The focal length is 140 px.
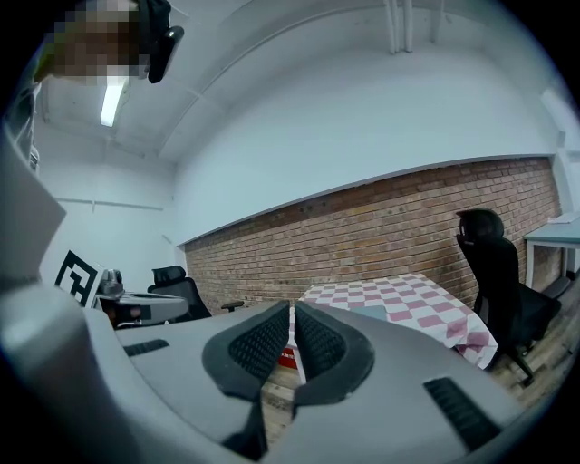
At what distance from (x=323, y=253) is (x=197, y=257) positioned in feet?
6.36

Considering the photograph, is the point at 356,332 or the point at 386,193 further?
the point at 386,193

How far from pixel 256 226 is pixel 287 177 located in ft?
1.89

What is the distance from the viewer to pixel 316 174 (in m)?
0.93

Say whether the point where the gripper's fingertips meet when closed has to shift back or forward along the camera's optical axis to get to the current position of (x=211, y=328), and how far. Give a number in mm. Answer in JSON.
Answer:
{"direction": "back", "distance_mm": 48}

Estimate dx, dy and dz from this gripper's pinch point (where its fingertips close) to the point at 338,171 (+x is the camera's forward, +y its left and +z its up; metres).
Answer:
(0.756, -0.324, 0.465)

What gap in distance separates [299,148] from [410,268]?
1.21 metres

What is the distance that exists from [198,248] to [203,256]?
178 mm

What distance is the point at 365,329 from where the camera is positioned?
0.06m

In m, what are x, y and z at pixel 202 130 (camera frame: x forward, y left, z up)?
(1.730, 1.484, 1.702)

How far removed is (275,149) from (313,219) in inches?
27.62

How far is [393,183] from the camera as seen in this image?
2.647 feet

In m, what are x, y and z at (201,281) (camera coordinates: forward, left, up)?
(1.827, 1.387, -0.756)

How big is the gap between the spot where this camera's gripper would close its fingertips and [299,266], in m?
1.04

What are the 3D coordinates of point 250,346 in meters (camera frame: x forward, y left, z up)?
(0.061, 0.023, -0.063)

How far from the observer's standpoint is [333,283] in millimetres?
987

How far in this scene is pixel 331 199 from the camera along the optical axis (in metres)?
1.01

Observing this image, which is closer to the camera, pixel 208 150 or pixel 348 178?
pixel 348 178

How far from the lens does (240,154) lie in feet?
4.25

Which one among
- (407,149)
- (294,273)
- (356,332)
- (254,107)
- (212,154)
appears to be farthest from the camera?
(212,154)

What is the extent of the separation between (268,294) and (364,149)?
1443mm

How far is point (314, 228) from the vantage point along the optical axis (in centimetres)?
107.0

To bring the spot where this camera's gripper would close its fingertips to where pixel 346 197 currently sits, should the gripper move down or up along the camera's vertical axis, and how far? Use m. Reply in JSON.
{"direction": "up", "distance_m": 0.313}

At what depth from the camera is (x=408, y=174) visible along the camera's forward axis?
0.76 metres

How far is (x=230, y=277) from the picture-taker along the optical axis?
150.2 cm

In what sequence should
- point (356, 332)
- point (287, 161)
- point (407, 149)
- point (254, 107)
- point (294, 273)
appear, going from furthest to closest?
point (254, 107) > point (294, 273) > point (287, 161) > point (407, 149) > point (356, 332)

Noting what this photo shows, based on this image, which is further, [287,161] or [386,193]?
[287,161]
